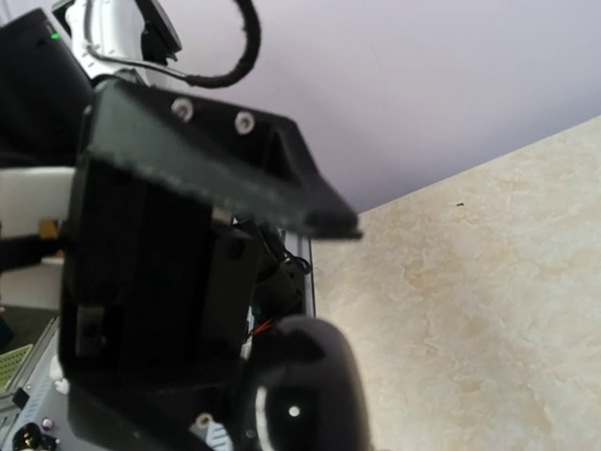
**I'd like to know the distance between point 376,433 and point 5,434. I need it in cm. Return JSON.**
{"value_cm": 59.1}

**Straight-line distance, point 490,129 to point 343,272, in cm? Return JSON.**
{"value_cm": 35.1}

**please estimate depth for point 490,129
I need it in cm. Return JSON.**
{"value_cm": 73.7}

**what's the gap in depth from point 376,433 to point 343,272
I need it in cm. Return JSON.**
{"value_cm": 23.3}

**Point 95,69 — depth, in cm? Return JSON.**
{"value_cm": 31.8}

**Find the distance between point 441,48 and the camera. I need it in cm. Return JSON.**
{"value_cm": 67.6}

